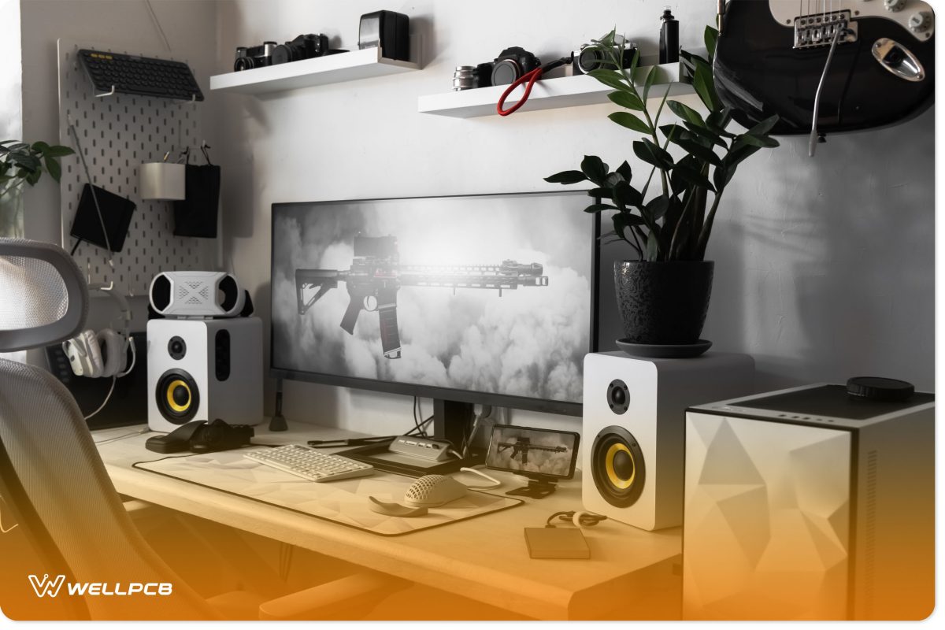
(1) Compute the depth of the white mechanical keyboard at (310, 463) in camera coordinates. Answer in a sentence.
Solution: The distance between the lens and the white mechanical keyboard at (310, 463) is 301.9 centimetres.
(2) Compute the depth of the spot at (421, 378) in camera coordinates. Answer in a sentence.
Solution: The distance between the lens and the spot at (421, 378) is 328.9 centimetres.
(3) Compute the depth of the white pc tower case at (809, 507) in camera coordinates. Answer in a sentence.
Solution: The distance between the lens and the white pc tower case at (809, 507) is 225.8 centimetres.
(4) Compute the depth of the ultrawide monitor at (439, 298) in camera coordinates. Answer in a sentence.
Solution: The distance between the lens and the ultrawide monitor at (439, 298) is 323.8 centimetres.
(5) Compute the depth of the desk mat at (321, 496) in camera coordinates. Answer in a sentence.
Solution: The distance between the lens and the desk mat at (321, 496) is 280.7 centimetres.
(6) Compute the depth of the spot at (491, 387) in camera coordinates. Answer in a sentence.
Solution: The distance between the lens and the spot at (491, 387) is 315.3 centimetres.
